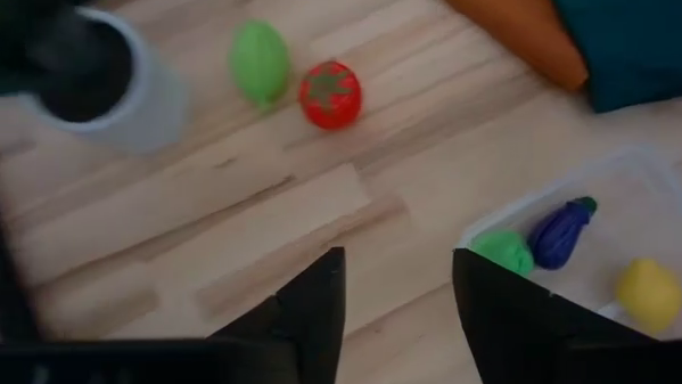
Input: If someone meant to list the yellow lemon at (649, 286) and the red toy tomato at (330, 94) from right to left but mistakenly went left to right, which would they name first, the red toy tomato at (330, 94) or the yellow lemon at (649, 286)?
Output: the red toy tomato
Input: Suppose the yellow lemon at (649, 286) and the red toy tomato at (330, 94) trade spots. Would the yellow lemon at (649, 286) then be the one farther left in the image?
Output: yes
